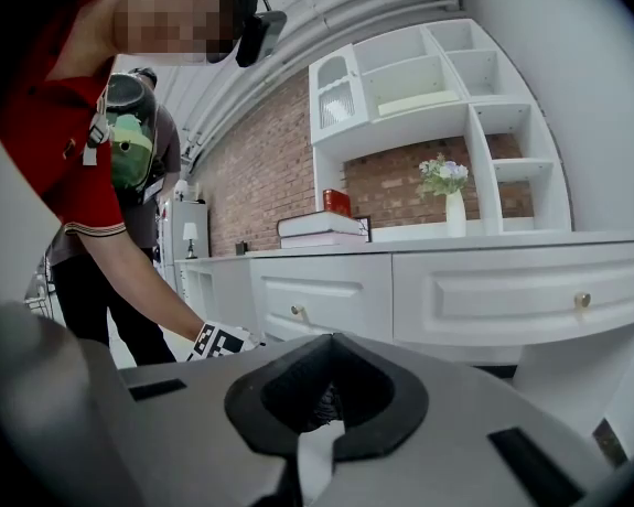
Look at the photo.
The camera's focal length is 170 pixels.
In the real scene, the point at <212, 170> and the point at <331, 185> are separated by 95.6in, point to point.
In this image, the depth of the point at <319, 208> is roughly 30.1in.
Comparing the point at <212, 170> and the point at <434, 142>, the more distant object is the point at <212, 170>.
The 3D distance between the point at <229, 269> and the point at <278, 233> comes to 27.2in.
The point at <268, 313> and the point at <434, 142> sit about 42.5in from each other.
